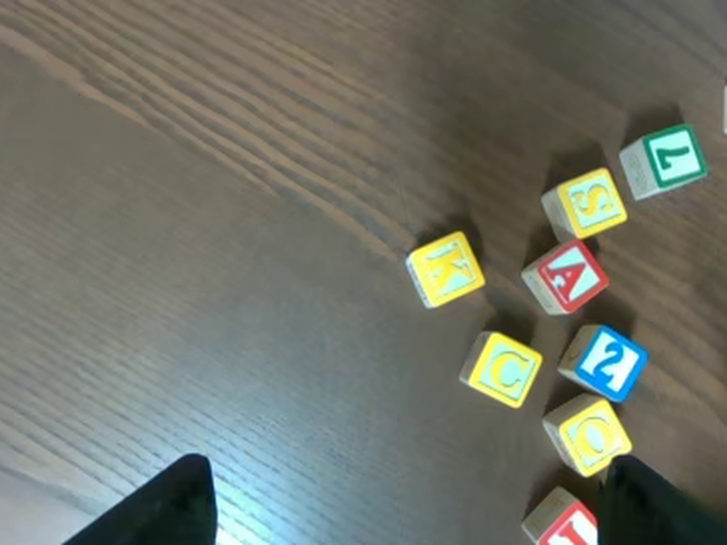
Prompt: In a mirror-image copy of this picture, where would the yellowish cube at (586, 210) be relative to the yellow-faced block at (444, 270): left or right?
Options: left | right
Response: left

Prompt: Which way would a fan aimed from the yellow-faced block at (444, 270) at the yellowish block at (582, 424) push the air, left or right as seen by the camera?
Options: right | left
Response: right

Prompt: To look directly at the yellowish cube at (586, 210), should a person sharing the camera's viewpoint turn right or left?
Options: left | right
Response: right

